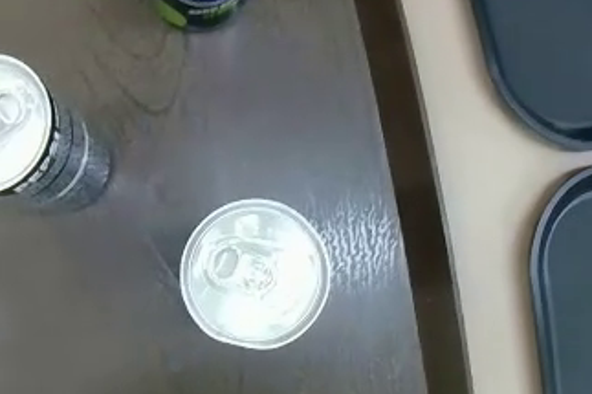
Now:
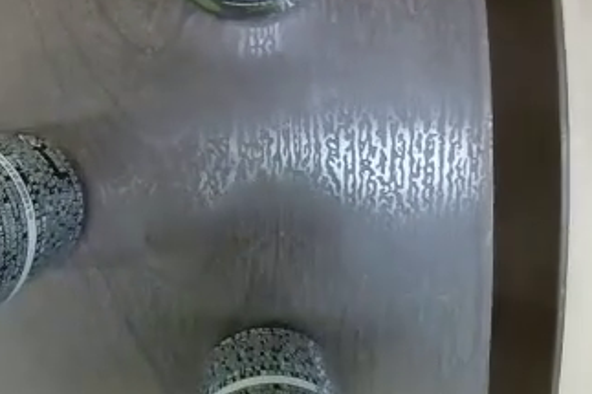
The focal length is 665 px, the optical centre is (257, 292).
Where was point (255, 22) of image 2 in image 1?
[209, 34]
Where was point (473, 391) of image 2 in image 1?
[395, 263]
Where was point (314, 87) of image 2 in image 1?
[251, 69]
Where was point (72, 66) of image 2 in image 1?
[95, 73]
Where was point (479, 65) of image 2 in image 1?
[356, 42]
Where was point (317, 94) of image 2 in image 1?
[254, 73]
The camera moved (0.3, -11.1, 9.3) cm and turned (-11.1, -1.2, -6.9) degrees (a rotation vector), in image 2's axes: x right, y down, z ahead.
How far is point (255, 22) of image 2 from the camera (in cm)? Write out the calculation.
Match in image 1: (209, 34)
Lens distortion: too large to triangulate
Estimated depth ≈ 21.2 cm
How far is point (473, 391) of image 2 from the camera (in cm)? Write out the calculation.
Match in image 1: (395, 263)
Lens distortion: too large to triangulate
Estimated depth ≈ 24.6 cm
